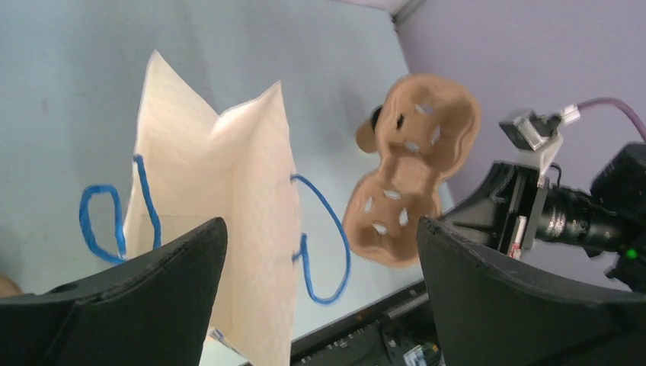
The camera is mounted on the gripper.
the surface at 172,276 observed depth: 0.095 metres
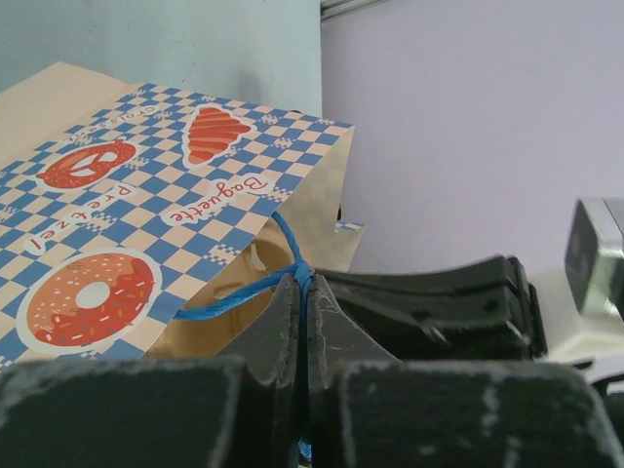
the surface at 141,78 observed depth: 0.491 metres
